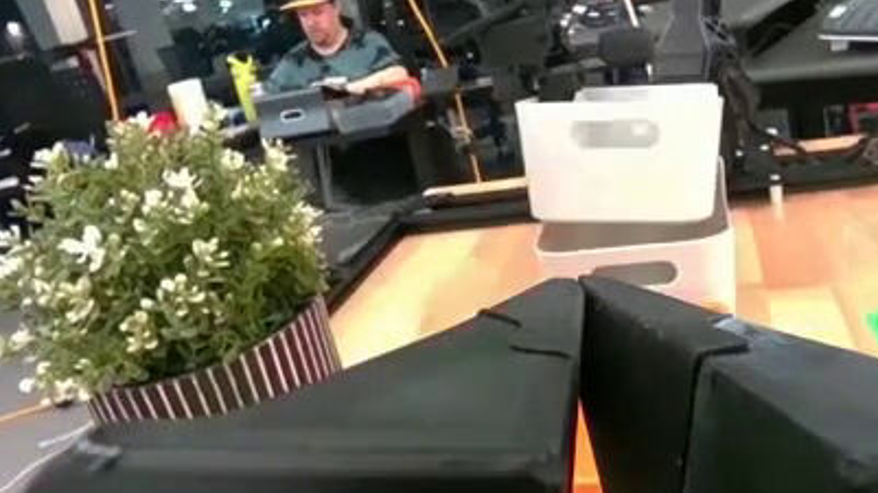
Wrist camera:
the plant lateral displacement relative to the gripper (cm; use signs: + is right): -17.8
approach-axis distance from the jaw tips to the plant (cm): 20.7
